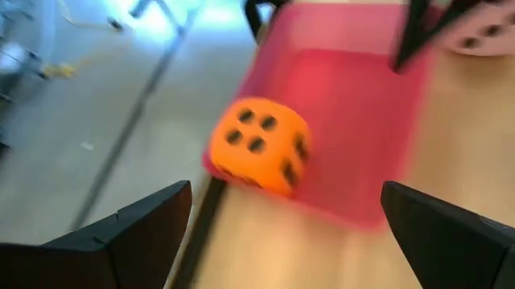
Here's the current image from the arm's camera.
### If we only count the gripper's forward direction, how far is the pale pink die from the fingertips (metres)?
0.20 m

### How far in front of the tool tip does the pink tray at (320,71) sit along the tool axis, ignoring sideways offset (metres)?
0.29 m

### need the TCP aimed at the pale pink die, camera frame up or down?
up

### The pink tray - up or down from the tool axis in the wrist image?
up

### You're trying to reach the pale pink die. Move left or right?
right

